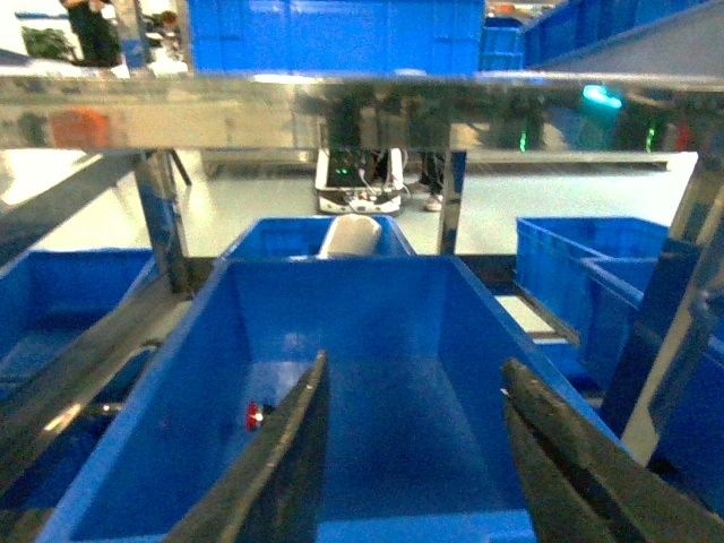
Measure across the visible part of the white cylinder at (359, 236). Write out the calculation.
Actual size ~ 12.0 cm
Endpoints: (326, 236), (379, 236)
Size in the image = 379 - 326 = 53 px
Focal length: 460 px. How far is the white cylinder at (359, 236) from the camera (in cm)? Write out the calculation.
Distance from the camera = focal length * actual size / size in the image = 460 * 12.0 / 53 = 104.2 cm
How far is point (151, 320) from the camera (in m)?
0.960
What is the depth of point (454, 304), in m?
0.663
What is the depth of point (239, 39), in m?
0.623
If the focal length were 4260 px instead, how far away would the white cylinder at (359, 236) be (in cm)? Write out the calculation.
Distance from the camera = focal length * actual size / size in the image = 4260 * 12.0 / 53 = 964.5 cm
